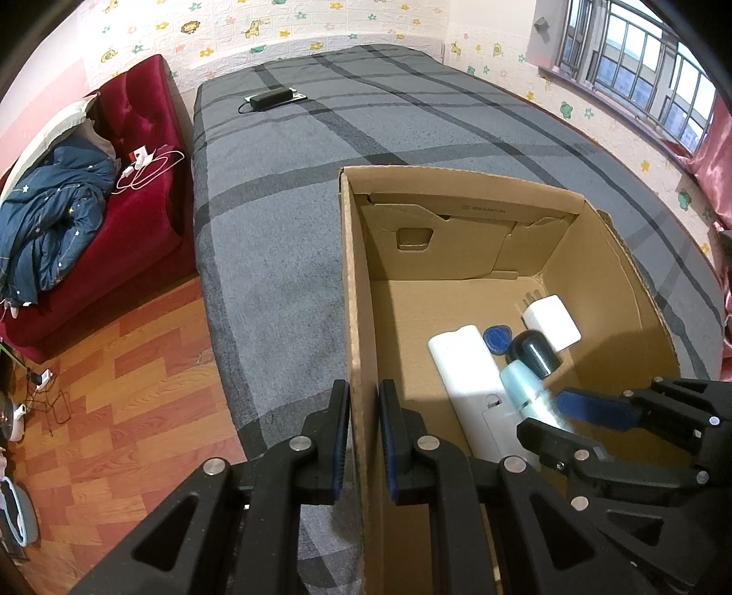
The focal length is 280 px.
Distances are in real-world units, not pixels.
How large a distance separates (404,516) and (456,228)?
21.8 cm

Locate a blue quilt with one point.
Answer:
(50,214)

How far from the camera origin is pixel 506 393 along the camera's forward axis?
7.18 inches

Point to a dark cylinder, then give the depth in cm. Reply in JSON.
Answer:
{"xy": [533, 352], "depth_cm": 18.9}

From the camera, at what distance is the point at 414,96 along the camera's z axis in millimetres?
636

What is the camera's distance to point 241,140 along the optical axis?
44.5 cm

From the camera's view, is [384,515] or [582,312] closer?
[384,515]

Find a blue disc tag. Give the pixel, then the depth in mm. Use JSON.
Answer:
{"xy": [496, 338], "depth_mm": 222}

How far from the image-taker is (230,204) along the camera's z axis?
0.326 m

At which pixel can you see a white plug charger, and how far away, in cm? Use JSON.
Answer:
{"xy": [551, 320], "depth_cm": 21.0}

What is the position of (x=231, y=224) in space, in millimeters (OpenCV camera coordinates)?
(-158, -112, 305)

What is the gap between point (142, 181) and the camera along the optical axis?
736mm

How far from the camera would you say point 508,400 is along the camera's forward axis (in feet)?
0.588

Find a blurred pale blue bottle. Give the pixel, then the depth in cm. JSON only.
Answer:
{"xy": [525, 389], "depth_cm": 16.7}

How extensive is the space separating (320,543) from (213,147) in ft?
2.110

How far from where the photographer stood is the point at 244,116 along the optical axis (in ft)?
1.760

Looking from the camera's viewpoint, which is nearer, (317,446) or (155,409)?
(317,446)

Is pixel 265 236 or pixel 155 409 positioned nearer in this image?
pixel 265 236

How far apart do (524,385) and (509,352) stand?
1.66 inches

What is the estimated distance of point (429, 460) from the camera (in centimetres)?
7.1

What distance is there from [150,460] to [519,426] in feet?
3.283

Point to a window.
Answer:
[641,60]

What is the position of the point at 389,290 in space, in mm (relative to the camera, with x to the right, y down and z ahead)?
(26, -23, 252)
